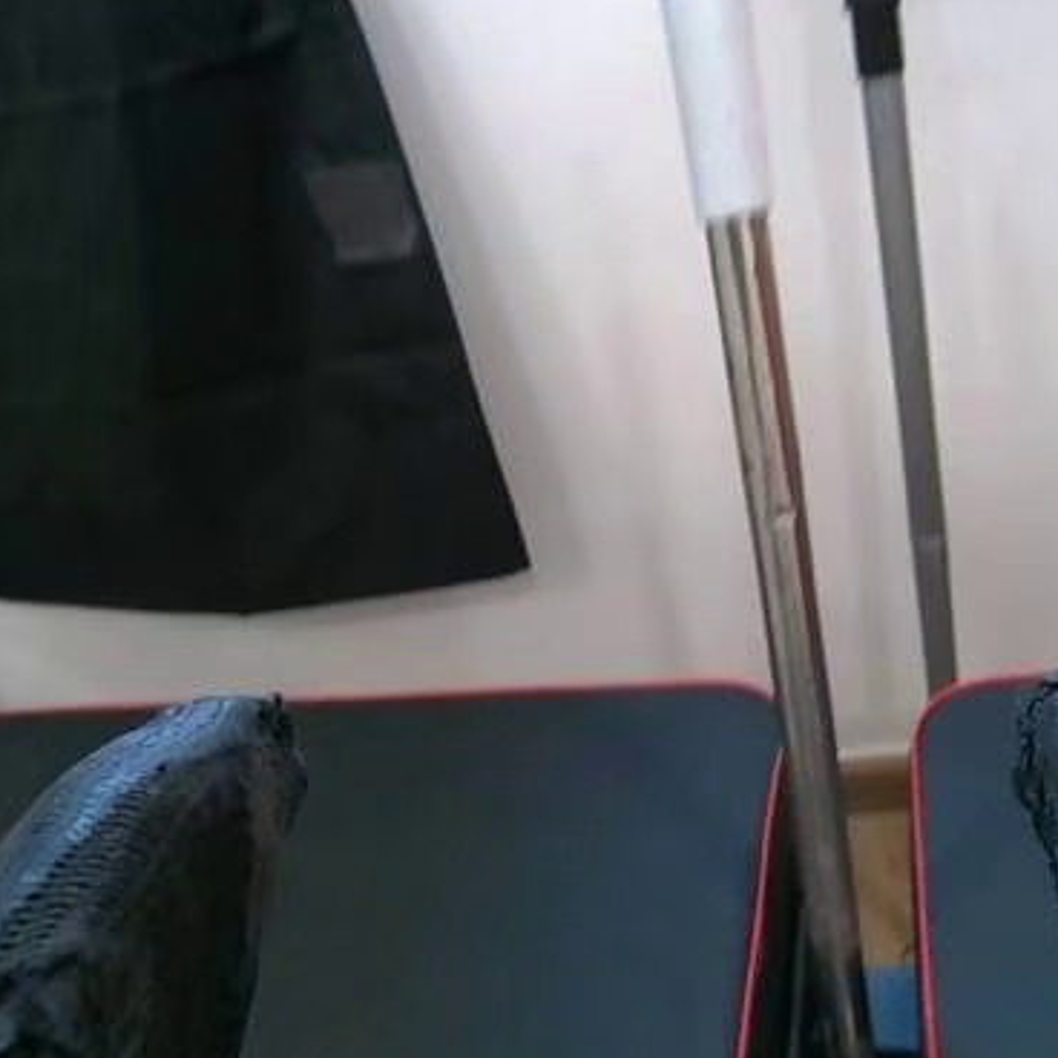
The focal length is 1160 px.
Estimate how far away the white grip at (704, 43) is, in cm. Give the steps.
True size ≈ 2.2 cm
Edge pixels: (672, 48), (751, 37)
Size in pixels = √((751 − 672)² + (48 − 37)²) = 80 px
Distance from the camera = focal length × true size / size in pixels = 1160 × 2.2 / 80 = 31.9 cm
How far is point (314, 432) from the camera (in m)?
0.767
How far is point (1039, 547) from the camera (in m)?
0.792
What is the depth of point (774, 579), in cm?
38.4
